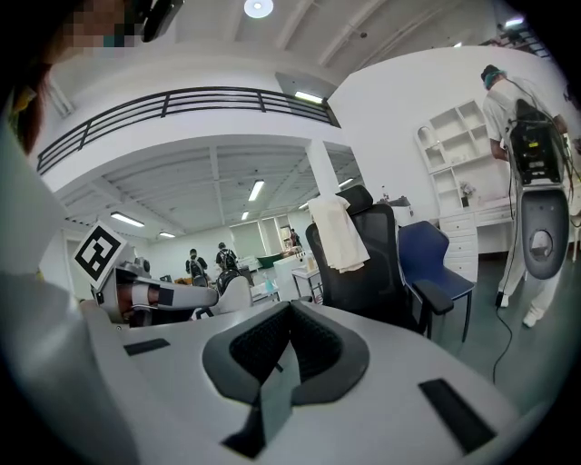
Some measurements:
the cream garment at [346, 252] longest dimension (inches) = 16.5
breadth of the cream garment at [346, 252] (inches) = 7.6
